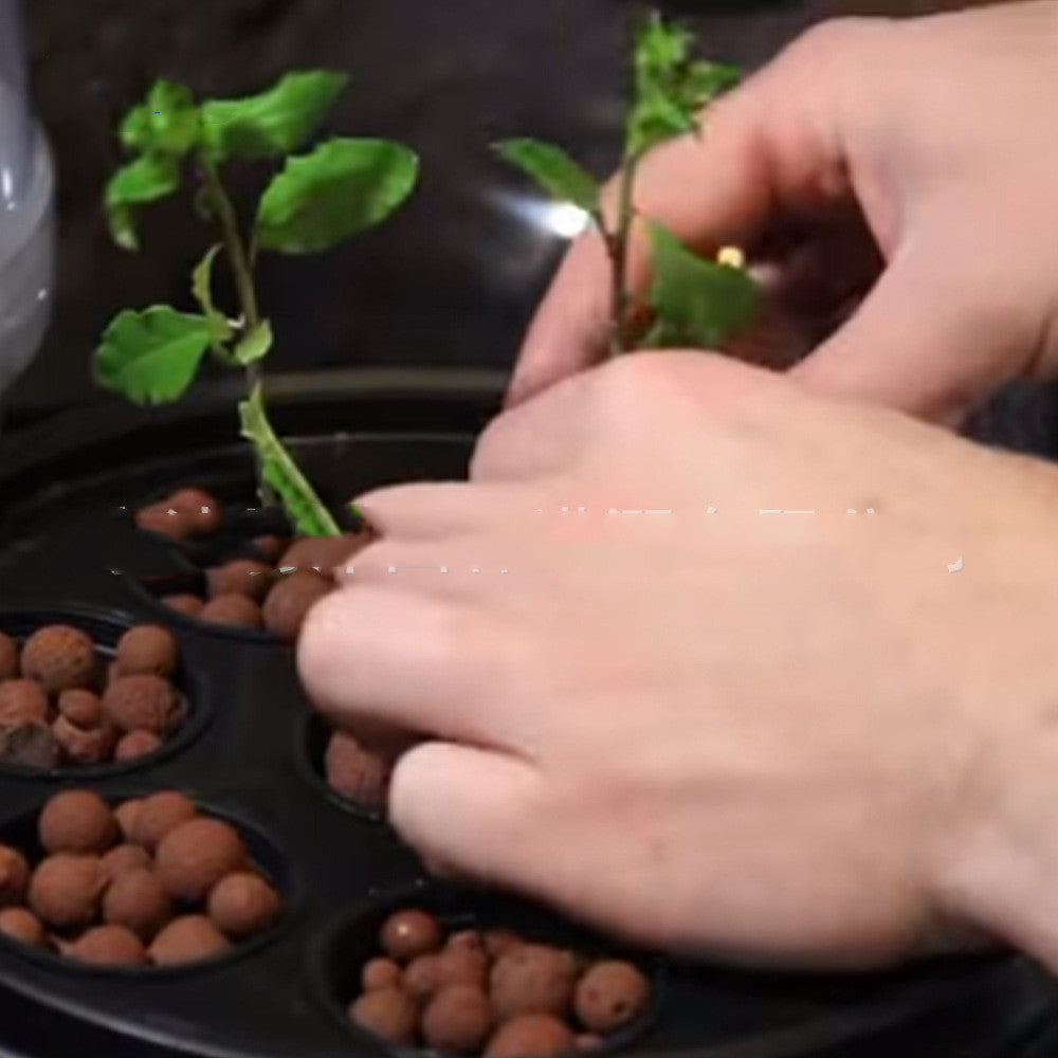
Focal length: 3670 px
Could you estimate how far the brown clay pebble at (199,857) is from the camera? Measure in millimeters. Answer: 733mm
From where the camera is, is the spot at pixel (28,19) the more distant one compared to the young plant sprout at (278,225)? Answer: yes
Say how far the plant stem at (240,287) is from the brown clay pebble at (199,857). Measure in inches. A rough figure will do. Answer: 6in
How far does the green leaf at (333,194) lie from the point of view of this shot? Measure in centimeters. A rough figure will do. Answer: 79cm
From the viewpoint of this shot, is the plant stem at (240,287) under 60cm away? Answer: no
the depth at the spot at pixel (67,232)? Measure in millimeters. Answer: 1072mm
